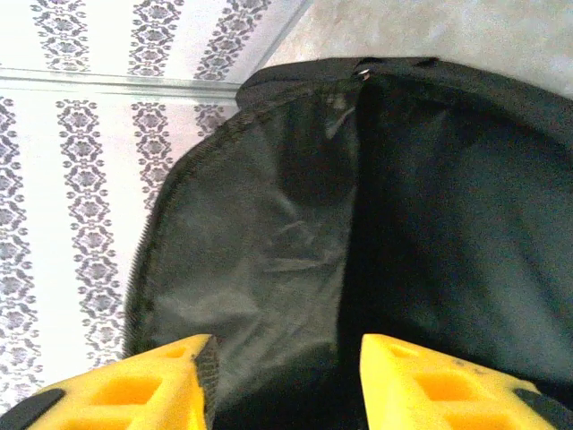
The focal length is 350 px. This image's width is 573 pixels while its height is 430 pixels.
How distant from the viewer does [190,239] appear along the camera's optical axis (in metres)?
0.187

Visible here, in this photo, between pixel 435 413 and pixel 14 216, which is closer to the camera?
pixel 435 413

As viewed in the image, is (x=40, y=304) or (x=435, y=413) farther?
(x=40, y=304)

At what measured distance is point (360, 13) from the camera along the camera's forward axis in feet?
1.463

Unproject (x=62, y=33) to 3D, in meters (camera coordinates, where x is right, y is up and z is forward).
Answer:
(-0.358, 0.295, 0.555)

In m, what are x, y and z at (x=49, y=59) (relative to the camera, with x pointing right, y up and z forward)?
(-0.417, 0.280, 0.613)

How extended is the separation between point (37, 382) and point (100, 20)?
0.607 meters

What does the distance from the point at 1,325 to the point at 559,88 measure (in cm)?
80.7

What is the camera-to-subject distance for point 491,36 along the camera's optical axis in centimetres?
30.9

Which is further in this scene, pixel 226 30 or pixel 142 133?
pixel 142 133

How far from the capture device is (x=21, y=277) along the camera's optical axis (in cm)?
60.6

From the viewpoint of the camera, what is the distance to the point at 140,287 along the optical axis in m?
0.170

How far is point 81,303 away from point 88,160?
27.1 centimetres

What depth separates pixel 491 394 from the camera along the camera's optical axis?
6.1 centimetres

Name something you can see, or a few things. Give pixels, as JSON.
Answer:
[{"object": "bag", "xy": [269, 251]}]

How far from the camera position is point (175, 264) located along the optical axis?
183 millimetres

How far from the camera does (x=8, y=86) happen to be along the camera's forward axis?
62.8cm

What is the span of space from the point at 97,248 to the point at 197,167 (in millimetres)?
588
